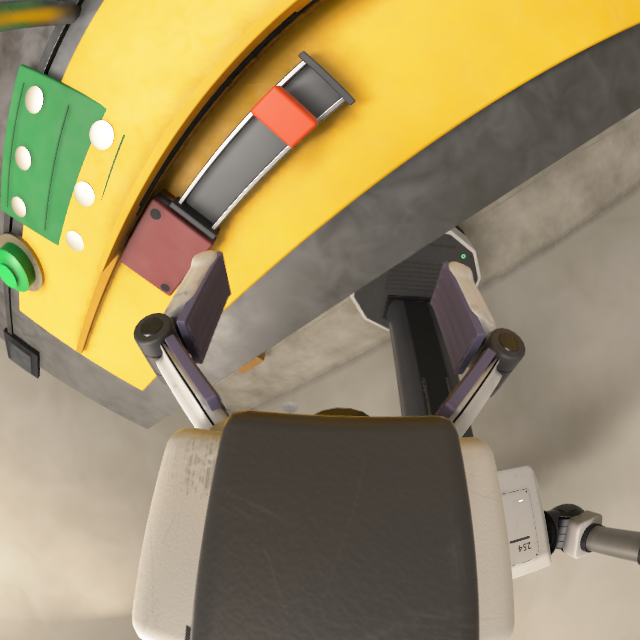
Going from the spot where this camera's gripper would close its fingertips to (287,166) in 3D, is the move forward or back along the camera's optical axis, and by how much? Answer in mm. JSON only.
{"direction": "forward", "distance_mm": 182}

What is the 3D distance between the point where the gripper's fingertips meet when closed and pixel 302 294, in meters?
0.339

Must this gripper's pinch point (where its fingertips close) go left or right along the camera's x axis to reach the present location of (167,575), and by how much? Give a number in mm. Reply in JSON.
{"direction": "left", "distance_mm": 32}

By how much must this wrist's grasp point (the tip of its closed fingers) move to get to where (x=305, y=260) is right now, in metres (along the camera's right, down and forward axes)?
(-0.026, -0.064, 0.291)

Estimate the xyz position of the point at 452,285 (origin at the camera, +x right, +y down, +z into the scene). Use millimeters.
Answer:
(54, -14, 116)

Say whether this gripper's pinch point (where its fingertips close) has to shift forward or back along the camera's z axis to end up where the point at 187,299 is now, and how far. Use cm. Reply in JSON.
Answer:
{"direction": "back", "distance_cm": 3.2}

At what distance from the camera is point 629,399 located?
2.189ft

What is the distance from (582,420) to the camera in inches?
31.04

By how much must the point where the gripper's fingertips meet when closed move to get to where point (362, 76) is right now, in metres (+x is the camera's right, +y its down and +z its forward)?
(0.038, -0.227, 0.104)

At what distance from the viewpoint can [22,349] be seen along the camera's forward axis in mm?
627

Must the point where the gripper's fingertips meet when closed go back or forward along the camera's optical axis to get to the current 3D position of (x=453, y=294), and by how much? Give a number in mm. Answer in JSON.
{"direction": "back", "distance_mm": 21}

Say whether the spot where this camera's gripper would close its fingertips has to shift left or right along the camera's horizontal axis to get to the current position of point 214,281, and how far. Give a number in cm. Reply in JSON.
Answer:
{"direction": "left", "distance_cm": 4.9}

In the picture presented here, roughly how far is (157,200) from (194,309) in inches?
11.71

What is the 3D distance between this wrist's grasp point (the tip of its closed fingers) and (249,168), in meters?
0.243

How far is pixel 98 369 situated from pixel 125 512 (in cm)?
155.9

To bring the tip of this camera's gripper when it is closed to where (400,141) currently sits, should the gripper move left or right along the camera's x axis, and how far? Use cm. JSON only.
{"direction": "right", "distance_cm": 8.3}

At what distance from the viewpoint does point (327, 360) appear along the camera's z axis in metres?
1.993

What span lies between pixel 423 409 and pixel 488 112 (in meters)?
0.819

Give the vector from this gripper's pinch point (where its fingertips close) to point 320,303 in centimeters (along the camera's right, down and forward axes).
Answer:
(-0.5, -0.6, 34.9)

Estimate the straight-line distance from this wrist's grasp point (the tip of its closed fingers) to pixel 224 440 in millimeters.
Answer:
108
